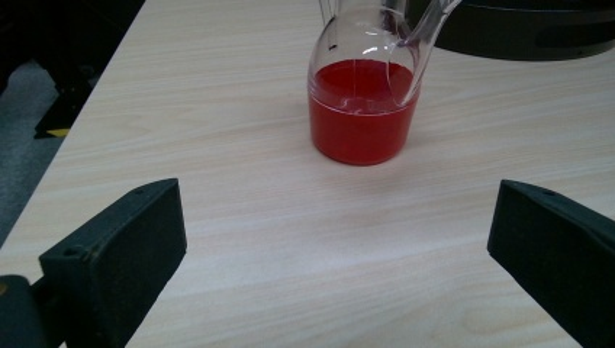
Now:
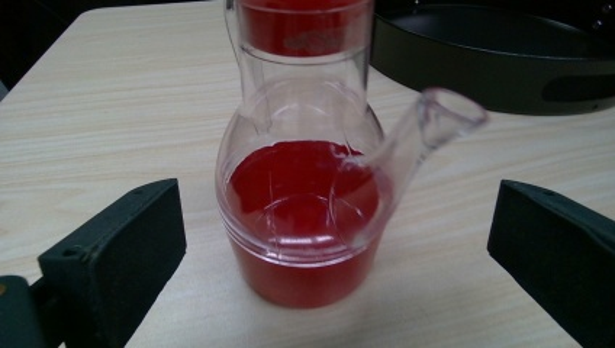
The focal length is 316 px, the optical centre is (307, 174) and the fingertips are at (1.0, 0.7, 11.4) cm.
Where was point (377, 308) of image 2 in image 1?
[409, 166]
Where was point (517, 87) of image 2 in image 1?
[514, 36]
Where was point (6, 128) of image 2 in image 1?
[123, 74]
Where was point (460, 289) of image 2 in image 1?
[466, 157]
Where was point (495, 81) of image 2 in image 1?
[496, 32]
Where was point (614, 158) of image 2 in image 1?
[590, 87]
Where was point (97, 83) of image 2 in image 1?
[179, 45]
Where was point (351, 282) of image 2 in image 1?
[393, 144]
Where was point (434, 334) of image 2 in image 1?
[448, 178]
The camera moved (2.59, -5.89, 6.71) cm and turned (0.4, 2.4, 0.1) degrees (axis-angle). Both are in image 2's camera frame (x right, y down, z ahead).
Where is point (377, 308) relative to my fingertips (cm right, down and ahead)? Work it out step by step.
Match in image 1: (409, 166)
Lens distortion: small
Without the rotation = (409, 166) rotated by (-0.4, -2.4, -0.1) degrees = (395, 168)
Disparity in y = 168 - 308 = -140 px
Pixels from centre = 168 - 174 = -6 px
Depth = (focal length * move down - pixels from centre * move ahead) / disparity = (316 * (-5.89) - (-6) * 6.71) / (-140) = (-1861.24 - (-40.26)) / (-140) = -1820.98 / (-140) = 13.0 cm
Right of the camera = (x - centre x) * depth / focal length = (377 - 307) * 13.0 / 316 = 2.9 cm
Down from the camera = (y - centre y) * depth / focal length = (308 - 174) * 13.0 / 316 = 5.5 cm
Offset = (right, down, depth) - fingertips = (2.9, 5.5, 13.0) - (1.0, 0.7, 11.4) = (1.9, 4.8, 1.6) cm
Would closing now pinch that exact spot? no
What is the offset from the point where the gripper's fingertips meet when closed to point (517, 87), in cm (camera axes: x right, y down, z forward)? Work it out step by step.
Match in image 1: (514, 36)
Lens distortion: small
Without the rotation = (514, 36) rotated by (-0.4, -2.4, -0.1) degrees = (495, 42)
Disparity in y = 42 - 87 = -45 px
Pixels from centre = 42 - 174 = -132 px
Depth = (focal length * move down - pixels from centre * move ahead) / disparity = (316 * (-5.89) - (-132) * 6.71) / (-45) = (-1861.24 - (-885.72)) / (-45) = -975.52 / (-45) = 21.7 cm
Right of the camera ≈ 14.6 cm
Down from the camera ≈ -6.0 cm
Offset = (right, down, depth) - fingertips = (14.6, -6.0, 21.7) - (1.0, 0.7, 11.4) = (13.6, -6.7, 10.3) cm
Would closing now pinch that exact spot? no
